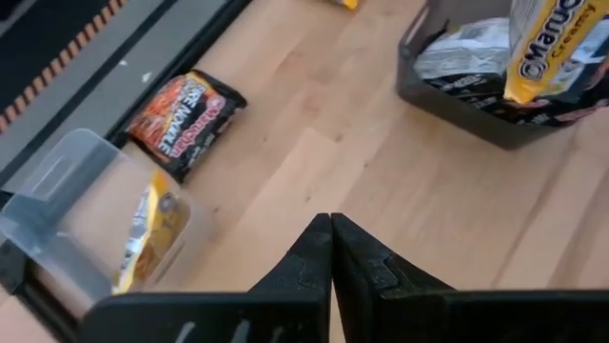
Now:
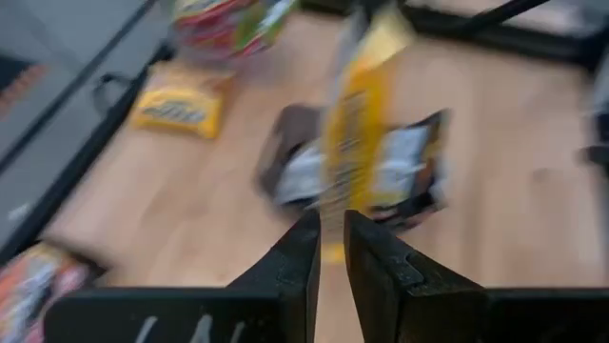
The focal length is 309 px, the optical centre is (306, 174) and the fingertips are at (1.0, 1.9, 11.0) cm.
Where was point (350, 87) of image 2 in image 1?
out of view
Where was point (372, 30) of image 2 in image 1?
out of view
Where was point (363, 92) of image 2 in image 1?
out of view
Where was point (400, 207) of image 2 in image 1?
[552, 101]
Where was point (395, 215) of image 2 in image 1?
[548, 108]
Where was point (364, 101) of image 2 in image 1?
out of view
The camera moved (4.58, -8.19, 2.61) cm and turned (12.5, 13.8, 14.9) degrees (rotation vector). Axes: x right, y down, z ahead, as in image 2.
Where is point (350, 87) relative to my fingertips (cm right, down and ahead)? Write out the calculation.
Match in image 1: out of view, so can't triangulate
Estimated depth ≈ 12.3 cm
Right of the camera = (x − centre x) × depth / focal length = (350 − 306) × 12.3 / 309 = 1.8 cm
Down from the camera = (y − centre y) × depth / focal length = (87 − 174) × 12.3 / 309 = -3.5 cm
Offset = (right, down, depth) − fingertips = (1.8, -3.5, 12.3) − (1.0, 1.9, 11.0) = (0.8, -5.4, 1.3) cm
Would the fingertips close on that exact spot? no
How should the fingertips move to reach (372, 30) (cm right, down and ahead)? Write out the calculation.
Match in image 1: out of view, so can't triangulate
Estimated depth ≈ 12.7 cm
Right of the camera = (x − centre x) × depth / focal length = (372 − 306) × 12.7 / 309 = 2.7 cm
Down from the camera = (y − centre y) × depth / focal length = (30 − 174) × 12.7 / 309 = -5.9 cm
Offset = (right, down, depth) − fingertips = (2.7, -5.9, 12.7) − (1.0, 1.9, 11.0) = (1.7, -7.8, 1.7) cm
Would the fingertips close on that exact spot? no
